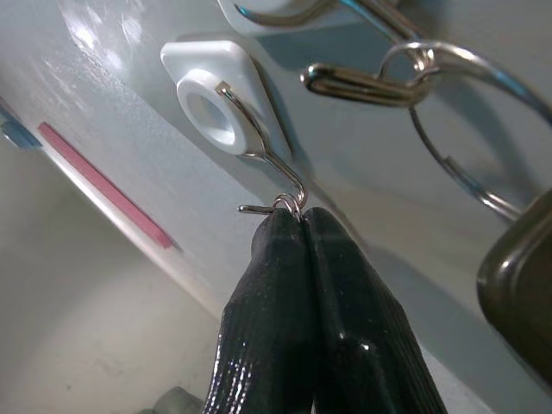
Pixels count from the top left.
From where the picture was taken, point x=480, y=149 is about 0.065 metres away.
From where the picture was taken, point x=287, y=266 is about 0.068 metres away.
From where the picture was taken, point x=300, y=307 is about 0.061 metres away.
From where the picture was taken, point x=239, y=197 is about 0.188 metres away.
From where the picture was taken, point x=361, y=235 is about 0.116 metres away.
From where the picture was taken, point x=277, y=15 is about 0.063 metres away.
